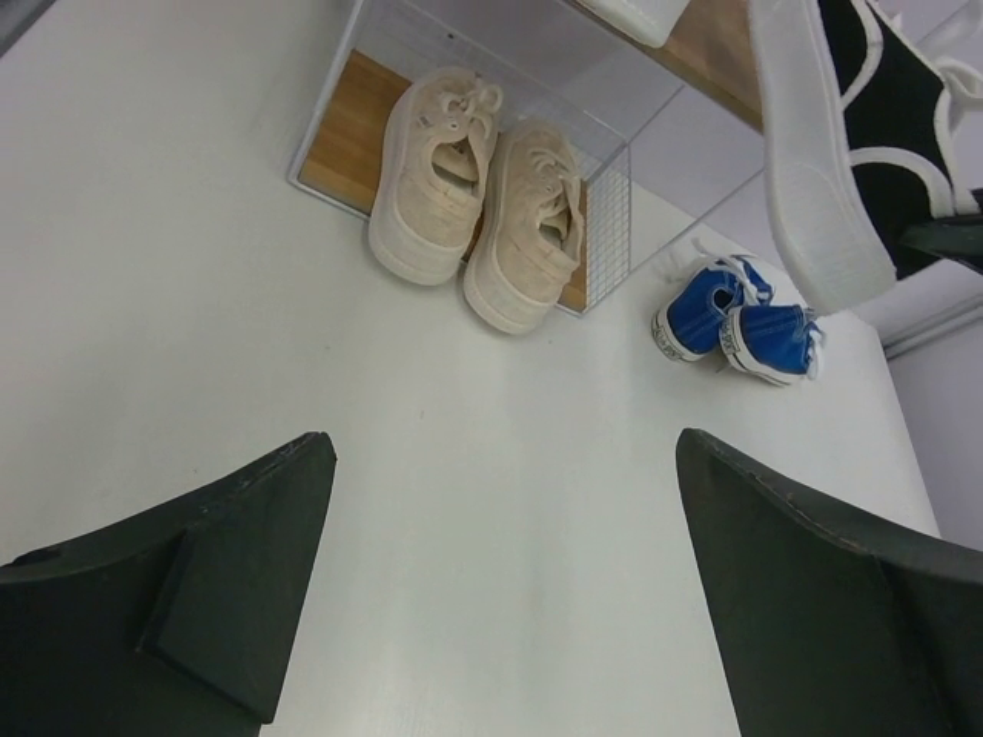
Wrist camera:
Input: Suppose the picture is rotated 360 degrees. Which side of the gripper would the beige shoe at [441, 129] then be on, left or right?
[1] left
[2] right
Output: 1
Input: Always grabbing the leftmost remaining item in view, which of the black-and-white shoe at [862, 114] or the beige shoe at [441, 129] gets picked second?
[1] the beige shoe
[2] the black-and-white shoe
Output: 2
Input: Were the black-and-white shoe at [862, 114] moved across to the gripper's other side, would it appear left of the gripper in the image?
[1] no
[2] yes
Output: 2
Input: If a depth cutoff kept only the closer of the beige shoe at [441, 129] and the black-and-white shoe at [862, 114], would the beige shoe at [441, 129] be kept?
[1] yes
[2] no
Output: 2
